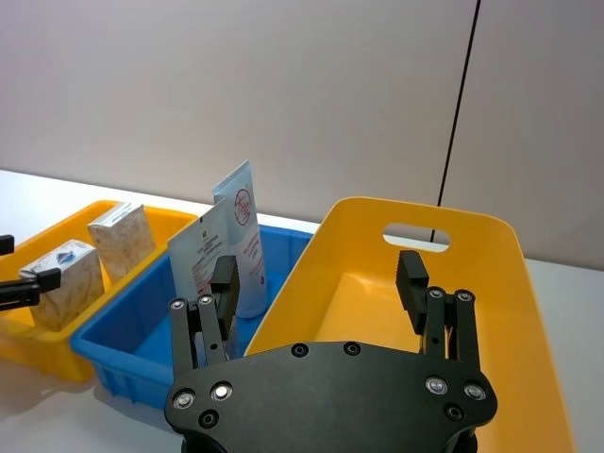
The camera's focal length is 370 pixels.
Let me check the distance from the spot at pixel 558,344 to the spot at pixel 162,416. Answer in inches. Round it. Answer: 17
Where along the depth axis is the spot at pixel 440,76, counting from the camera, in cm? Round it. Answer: 44
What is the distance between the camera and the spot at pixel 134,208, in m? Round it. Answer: 0.46
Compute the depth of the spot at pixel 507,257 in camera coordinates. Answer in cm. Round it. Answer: 35
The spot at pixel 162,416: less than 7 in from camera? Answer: no
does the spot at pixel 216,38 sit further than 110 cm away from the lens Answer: no
